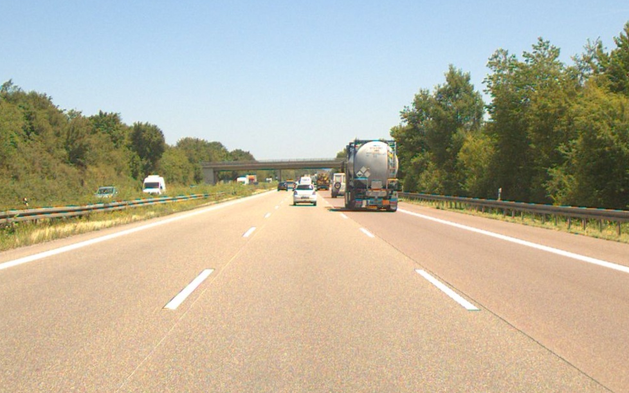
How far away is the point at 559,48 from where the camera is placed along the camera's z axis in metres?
61.9

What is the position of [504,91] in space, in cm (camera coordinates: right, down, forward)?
(1145, -601, 6229)

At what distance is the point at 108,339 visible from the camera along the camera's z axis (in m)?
10.2

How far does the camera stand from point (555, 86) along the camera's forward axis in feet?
185

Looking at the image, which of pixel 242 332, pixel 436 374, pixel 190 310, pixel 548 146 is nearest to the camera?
pixel 436 374

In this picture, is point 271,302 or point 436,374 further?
point 271,302

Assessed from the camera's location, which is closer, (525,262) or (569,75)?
(525,262)

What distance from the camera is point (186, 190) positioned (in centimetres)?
7135

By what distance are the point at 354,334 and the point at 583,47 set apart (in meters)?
47.8

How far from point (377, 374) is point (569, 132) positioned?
48733 millimetres

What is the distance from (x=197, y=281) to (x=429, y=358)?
7.47 metres

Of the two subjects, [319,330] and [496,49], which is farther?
[496,49]

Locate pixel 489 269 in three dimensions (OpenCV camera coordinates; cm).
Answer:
(312, 124, 1856)

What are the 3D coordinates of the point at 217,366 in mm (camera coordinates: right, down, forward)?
(-802, 1350, 8671)

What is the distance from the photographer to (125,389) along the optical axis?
780cm

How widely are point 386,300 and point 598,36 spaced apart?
44.9m

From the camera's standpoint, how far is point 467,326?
11.3 m

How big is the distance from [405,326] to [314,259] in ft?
32.5

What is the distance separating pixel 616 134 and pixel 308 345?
3900 centimetres

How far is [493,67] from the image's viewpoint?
6535 centimetres

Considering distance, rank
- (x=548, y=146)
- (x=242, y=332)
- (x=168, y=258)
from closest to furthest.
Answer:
(x=242, y=332)
(x=168, y=258)
(x=548, y=146)

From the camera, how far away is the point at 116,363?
28.7ft

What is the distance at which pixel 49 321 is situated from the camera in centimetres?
1153
